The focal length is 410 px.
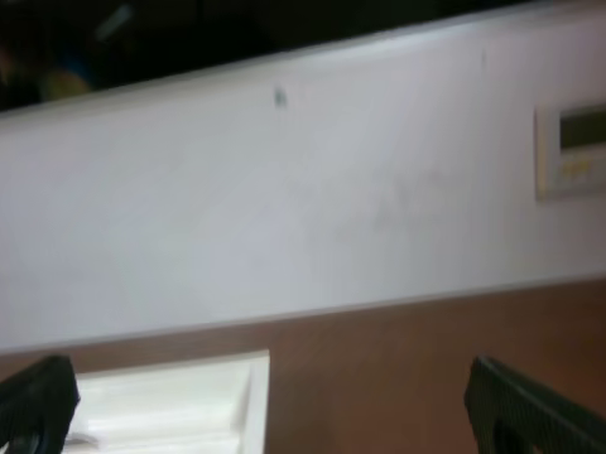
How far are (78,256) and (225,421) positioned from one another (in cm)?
38.4

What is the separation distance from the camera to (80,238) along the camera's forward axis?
63.0cm

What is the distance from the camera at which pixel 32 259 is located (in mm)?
636

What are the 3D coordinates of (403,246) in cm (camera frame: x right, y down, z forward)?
(15.0, 2.9, 63.5)

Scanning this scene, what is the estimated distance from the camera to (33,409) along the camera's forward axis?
7.4 cm

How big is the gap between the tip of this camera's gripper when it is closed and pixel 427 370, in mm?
430

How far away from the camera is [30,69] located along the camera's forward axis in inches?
22.55

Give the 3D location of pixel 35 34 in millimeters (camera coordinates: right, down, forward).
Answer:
(-391, -283, 562)

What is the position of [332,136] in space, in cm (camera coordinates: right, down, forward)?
(4.1, -12.9, 59.3)

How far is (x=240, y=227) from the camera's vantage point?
628mm

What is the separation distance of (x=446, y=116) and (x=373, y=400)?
387 mm

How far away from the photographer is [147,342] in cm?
62.8

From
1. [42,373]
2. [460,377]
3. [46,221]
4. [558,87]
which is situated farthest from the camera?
[46,221]

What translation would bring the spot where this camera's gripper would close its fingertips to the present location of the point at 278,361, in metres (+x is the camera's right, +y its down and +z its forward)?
(-0.024, 0.141, 0.440)

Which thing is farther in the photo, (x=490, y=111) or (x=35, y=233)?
(x=35, y=233)

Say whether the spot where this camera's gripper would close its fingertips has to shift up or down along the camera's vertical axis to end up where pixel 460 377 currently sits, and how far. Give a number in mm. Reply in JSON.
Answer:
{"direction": "down", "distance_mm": 129}

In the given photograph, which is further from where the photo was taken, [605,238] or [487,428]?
[605,238]

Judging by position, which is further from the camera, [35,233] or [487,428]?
[35,233]

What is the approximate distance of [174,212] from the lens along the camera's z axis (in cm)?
62.1

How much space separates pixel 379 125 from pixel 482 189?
0.580 ft

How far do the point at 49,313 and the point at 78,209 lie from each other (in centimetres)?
19.2

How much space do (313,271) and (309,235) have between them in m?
0.06

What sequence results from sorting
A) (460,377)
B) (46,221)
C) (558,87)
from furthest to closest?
(46,221), (558,87), (460,377)

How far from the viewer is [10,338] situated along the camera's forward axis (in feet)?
2.17

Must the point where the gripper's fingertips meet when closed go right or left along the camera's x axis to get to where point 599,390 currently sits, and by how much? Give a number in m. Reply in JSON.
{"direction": "right", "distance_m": 0.291}

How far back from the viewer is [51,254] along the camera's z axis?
0.64m

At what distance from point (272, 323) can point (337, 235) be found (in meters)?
0.17
